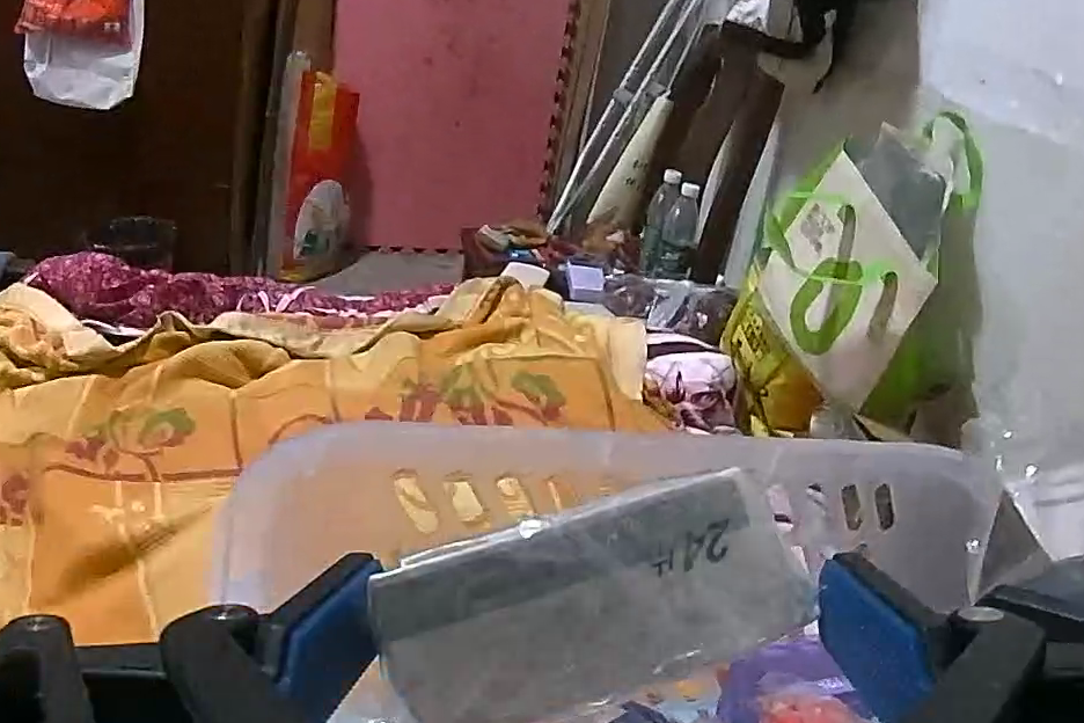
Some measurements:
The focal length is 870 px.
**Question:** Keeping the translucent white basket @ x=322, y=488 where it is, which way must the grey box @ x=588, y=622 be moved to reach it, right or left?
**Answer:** left

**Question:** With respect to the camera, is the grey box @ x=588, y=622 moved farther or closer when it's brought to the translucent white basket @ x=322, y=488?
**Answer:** farther

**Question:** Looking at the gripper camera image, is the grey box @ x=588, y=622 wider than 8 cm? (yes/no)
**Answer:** no

